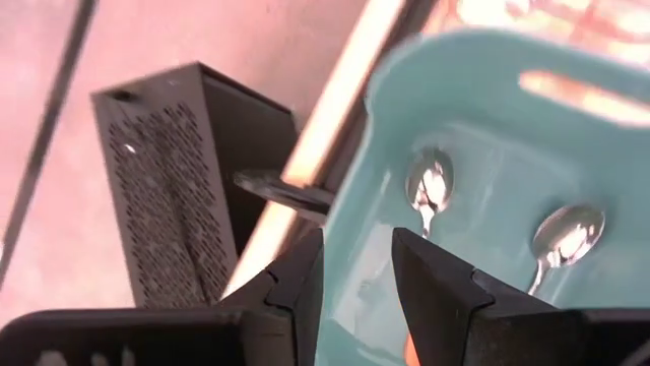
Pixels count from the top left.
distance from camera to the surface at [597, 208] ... 21.3 cm.
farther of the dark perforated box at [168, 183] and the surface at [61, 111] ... The surface at [61, 111].
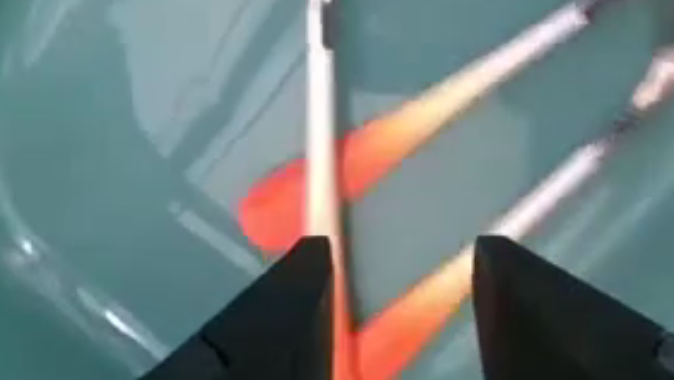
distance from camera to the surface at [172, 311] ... 21.3 cm.
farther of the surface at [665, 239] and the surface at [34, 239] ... The surface at [34, 239].
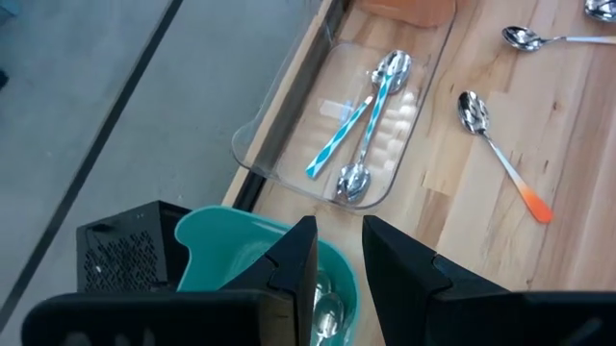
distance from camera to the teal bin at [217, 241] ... 34.6 cm.
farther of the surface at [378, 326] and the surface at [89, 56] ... The surface at [89, 56].
